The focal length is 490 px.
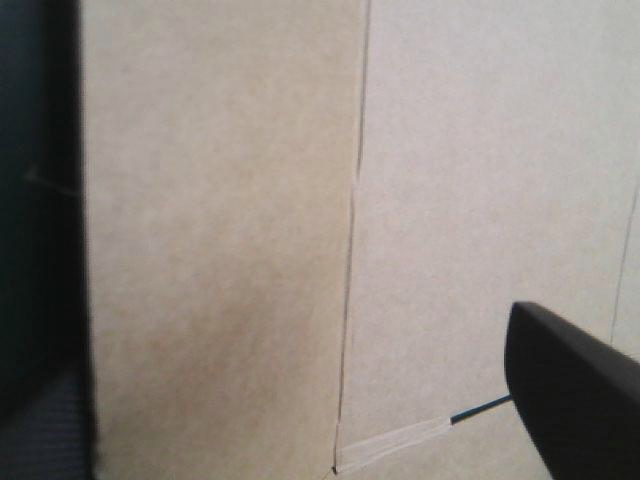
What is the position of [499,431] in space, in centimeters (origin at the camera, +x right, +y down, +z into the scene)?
(8.8, 10.4, 24.0)

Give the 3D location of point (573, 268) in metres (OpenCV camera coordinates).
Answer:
(0.126, 0.026, 0.245)

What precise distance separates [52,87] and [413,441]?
187 millimetres

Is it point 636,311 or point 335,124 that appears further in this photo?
point 636,311

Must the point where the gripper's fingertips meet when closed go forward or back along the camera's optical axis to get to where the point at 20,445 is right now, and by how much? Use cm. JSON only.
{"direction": "back", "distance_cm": 4.5}

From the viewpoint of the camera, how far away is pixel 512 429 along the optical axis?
9.68 inches

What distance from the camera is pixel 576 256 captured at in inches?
9.60

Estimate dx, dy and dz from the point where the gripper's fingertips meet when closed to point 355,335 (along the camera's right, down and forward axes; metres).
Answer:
(0.013, 0.013, 0.063)

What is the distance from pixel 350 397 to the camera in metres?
0.188

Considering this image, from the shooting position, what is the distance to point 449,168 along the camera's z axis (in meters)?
0.191

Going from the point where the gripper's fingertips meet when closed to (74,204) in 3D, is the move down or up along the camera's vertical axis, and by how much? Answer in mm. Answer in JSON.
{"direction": "up", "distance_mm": 34}

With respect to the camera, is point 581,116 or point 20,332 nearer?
point 20,332

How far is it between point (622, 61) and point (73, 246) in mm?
242

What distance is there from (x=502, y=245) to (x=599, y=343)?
12.4 cm

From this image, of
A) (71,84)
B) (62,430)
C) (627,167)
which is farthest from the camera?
(627,167)

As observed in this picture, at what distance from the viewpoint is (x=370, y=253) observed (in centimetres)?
17.9

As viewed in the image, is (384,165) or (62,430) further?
(384,165)

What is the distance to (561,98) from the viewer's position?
0.215m

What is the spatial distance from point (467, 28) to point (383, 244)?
8.4cm

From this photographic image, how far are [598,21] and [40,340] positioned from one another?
0.795 feet

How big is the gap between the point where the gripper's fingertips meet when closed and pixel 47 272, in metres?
0.072

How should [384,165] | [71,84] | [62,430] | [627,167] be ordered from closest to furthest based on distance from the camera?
[62,430], [71,84], [384,165], [627,167]

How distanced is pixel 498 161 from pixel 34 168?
165 mm

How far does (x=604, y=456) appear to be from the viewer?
8.3 cm

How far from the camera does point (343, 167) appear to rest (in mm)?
162

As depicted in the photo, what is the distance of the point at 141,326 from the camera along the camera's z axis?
0.387ft

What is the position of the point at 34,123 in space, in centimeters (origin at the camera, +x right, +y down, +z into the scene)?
(-6.7, -2.2, 12.0)
